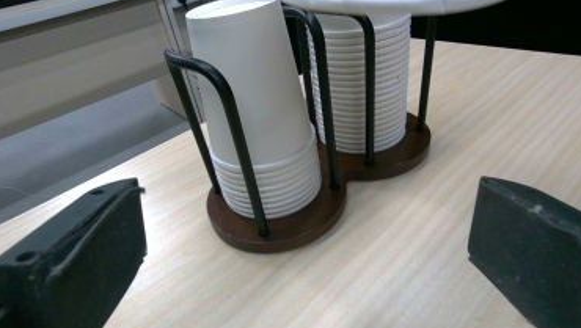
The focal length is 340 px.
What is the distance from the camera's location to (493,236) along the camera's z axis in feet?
0.269

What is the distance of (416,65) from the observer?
0.442 metres

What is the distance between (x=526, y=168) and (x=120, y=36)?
1.549 metres

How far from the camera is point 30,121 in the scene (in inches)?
52.81

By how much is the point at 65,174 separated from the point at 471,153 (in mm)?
1800

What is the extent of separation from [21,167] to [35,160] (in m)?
0.069

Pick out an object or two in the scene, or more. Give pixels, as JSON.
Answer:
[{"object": "wire cup holder", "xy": [280, 217]}]

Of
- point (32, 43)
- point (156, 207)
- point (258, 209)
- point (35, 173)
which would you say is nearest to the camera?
point (258, 209)

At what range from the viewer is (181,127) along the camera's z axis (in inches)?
71.73

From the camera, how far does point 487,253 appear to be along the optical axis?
84mm

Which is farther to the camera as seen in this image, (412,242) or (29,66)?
(29,66)

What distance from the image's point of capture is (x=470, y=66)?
1.381 ft

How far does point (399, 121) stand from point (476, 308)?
146mm

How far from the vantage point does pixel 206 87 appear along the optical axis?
0.193 metres

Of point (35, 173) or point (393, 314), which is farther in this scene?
point (35, 173)

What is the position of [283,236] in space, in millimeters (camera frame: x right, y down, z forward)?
(-5, 47, 220)

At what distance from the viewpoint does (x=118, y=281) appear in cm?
7.5

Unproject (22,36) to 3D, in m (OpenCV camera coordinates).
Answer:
(-0.988, -0.469, 1.214)
